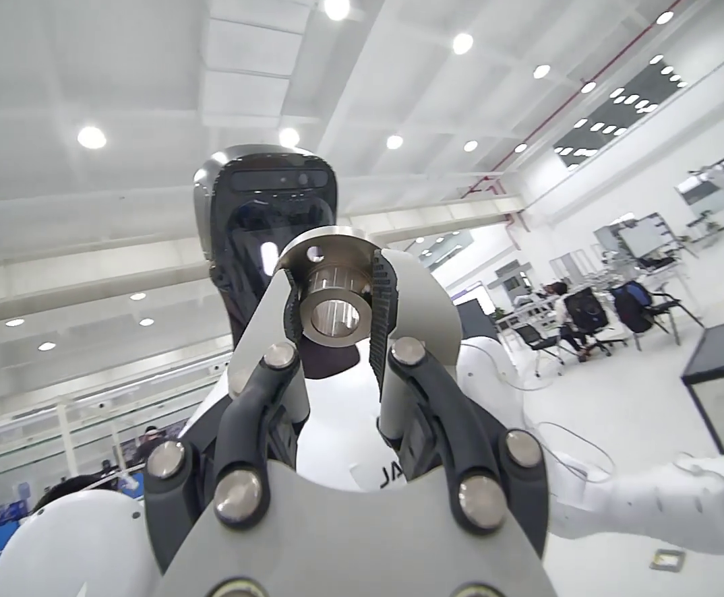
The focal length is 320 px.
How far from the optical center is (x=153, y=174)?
11.572 ft

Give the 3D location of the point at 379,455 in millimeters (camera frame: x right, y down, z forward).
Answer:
(12, 130, 270)

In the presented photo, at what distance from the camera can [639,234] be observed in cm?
397.0

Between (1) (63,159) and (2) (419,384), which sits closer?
(2) (419,384)

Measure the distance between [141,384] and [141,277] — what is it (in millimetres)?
1917

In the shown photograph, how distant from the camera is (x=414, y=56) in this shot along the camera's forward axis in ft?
11.152

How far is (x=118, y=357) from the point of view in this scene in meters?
4.961

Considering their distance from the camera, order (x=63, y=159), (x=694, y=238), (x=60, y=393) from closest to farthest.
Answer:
(x=63, y=159) < (x=694, y=238) < (x=60, y=393)

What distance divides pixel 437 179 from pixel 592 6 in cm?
313.6

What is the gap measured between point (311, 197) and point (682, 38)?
6202 millimetres

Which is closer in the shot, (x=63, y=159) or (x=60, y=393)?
(x=63, y=159)

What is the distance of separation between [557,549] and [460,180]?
5802 mm

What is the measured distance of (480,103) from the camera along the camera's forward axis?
4381mm

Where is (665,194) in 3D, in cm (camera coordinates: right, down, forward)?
(414.0, -140.2, 402.9)

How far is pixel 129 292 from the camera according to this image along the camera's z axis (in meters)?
4.125

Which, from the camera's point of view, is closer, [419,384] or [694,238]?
[419,384]

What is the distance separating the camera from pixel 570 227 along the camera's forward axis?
550.9cm

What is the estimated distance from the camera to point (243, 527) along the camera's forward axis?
0.182 ft

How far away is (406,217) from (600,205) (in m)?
3.254

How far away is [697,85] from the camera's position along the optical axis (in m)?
3.442

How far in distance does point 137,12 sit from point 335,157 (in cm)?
255.5

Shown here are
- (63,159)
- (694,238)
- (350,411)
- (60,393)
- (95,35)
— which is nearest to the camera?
(350,411)

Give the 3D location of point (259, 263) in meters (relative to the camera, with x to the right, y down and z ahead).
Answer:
(-0.115, -0.037, 0.351)
